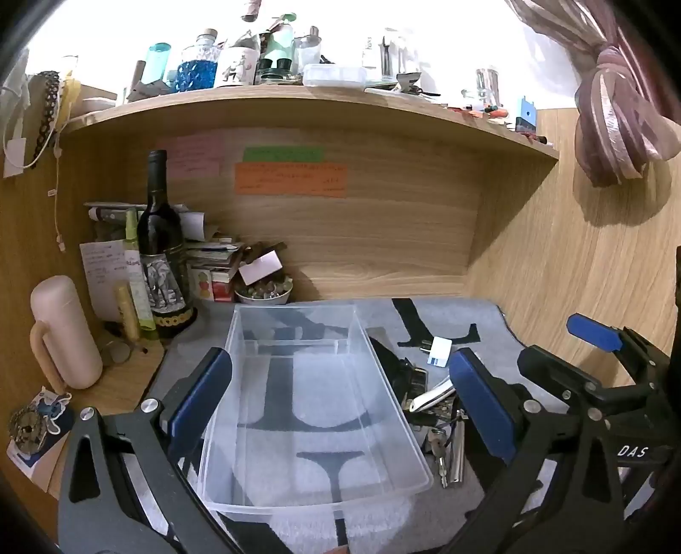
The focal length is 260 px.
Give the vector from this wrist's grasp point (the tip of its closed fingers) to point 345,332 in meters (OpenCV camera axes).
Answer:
(0.007, 0.047, 0.238)

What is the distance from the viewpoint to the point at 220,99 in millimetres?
208

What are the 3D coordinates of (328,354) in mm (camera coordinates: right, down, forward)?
(-18, 114, 364)

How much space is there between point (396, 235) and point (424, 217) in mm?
75

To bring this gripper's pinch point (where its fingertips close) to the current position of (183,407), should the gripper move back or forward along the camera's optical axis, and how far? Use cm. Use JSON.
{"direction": "back", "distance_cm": 6.7}

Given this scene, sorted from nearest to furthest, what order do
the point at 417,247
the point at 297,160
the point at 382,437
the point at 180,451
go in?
1. the point at 180,451
2. the point at 382,437
3. the point at 297,160
4. the point at 417,247

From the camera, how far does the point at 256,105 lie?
248mm

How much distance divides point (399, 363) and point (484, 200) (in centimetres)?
41.0

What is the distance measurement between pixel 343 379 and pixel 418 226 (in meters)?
0.357

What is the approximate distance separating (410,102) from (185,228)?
349 millimetres

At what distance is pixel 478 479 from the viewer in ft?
0.588

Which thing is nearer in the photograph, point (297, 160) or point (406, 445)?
point (406, 445)

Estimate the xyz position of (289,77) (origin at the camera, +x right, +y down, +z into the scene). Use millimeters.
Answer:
(-61, -238, 245)

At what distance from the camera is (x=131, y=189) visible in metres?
0.394

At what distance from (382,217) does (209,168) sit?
1.168ft

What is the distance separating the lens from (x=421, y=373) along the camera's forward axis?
330 mm

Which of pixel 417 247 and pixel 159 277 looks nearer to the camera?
pixel 159 277

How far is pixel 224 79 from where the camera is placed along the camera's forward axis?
220 millimetres

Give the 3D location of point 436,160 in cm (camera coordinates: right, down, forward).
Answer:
(19.8, -23.8, 47.9)

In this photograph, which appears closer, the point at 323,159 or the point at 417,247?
the point at 323,159

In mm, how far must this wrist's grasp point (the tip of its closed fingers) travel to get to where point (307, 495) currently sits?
171

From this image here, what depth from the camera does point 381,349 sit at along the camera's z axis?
0.389 metres

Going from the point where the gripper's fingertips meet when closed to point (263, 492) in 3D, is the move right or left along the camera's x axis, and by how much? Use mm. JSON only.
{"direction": "left", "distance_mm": 69}

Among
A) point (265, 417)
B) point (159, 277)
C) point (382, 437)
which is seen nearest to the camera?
point (382, 437)

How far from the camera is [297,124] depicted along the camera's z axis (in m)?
0.381

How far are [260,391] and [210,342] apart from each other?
121 mm

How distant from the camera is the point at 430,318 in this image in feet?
1.553
